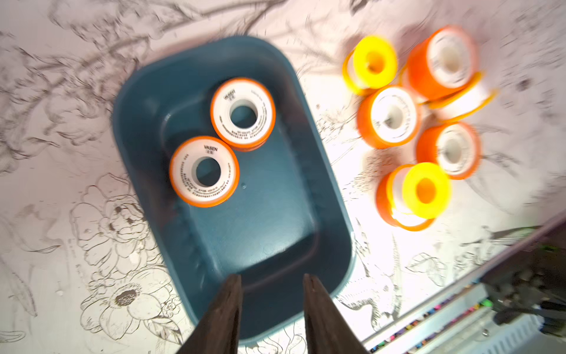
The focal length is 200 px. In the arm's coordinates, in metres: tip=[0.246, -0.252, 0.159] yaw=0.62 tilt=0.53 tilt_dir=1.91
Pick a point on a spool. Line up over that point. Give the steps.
Spool: pixel (203, 196)
Going straight down, the gripper lands at: (254, 223)
Offset right in the picture: about -0.054 m
Offset up in the picture: about 0.034 m
Picture right, in the arm's axes = (cos(yaw), sin(yaw)) = (cos(0.62), sin(0.62)) = (0.814, 0.581)
Picture up, in the arm's axes = (-sin(yaw), cos(yaw)) = (-0.581, 0.814)
Move = offset right * picture right + offset up * picture up = -0.054 * (0.814, 0.581) + 0.034 * (-0.581, 0.814) = (-0.064, -0.004) m
Target = tip + move = (0.246, -0.252) + (-0.064, -0.004) = (0.182, -0.256) m
Distance to move = sqrt((-0.064)^2 + (-0.004)^2) = 0.064 m
Already lined up (within 0.02 m)? 0.064 >= 0.02, so no
